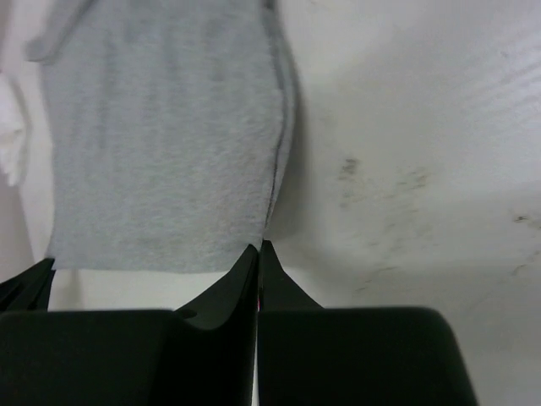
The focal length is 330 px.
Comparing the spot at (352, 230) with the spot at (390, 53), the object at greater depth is the spot at (352, 230).
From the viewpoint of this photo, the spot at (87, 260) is 0.376 m away.
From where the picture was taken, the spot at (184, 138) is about 0.226 m away.
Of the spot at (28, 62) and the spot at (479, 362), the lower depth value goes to the spot at (479, 362).
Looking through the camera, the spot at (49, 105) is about 0.426 m away.
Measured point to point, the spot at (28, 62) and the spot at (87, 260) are 0.338 m apart.
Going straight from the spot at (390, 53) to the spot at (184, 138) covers 0.143 m.
